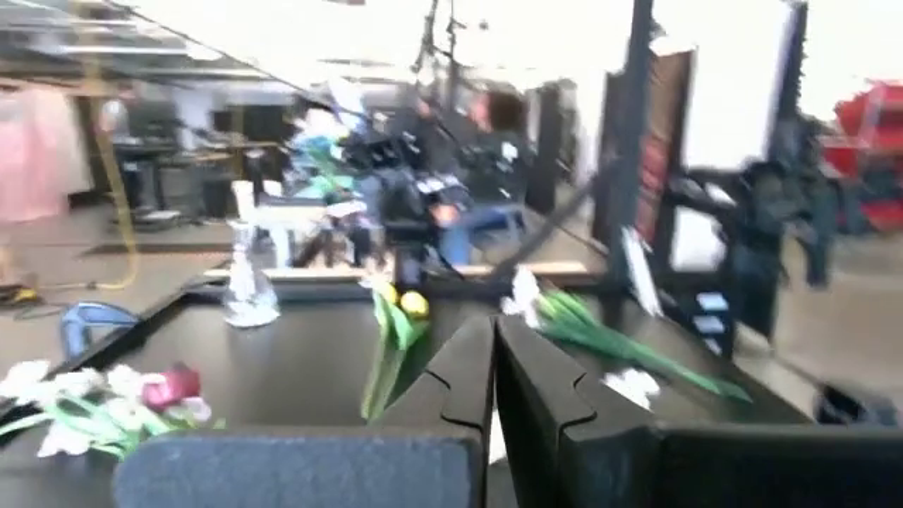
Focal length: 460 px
In gripper-forward terms, how far away is the maroon tulip from the tips? I need it in meters. Number only. Answer: 0.239
alignment move for the maroon tulip? I need it in meters. Answer: left: 0.265, down: 0.194
